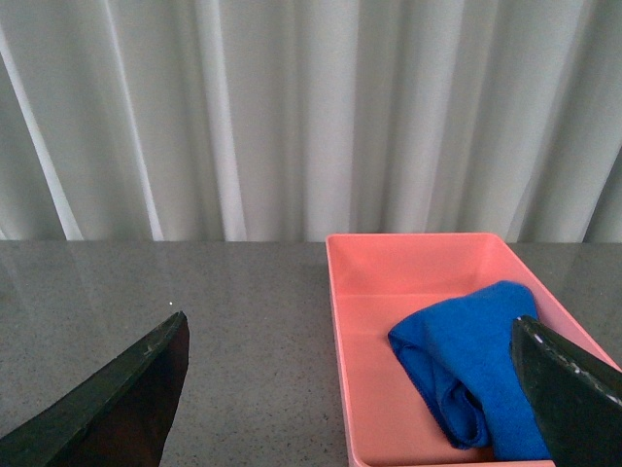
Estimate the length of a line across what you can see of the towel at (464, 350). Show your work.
Physical size ~ 15.7 cm
Edge pixels: (459, 298), (474, 446)
Apparent size = sqrt((474 - 459)**2 + (446 - 298)**2) = 149 px
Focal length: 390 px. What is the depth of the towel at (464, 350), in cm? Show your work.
Distance from the camera = focal length * physical size / apparent size = 390 * 15.7 / 149 = 41.1 cm
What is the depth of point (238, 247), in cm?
70.6
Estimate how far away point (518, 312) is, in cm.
42.2
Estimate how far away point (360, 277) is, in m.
0.57
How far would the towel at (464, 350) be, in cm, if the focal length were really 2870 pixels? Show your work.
Distance from the camera = focal length * physical size / apparent size = 2870 * 15.7 / 149 = 302.4 cm
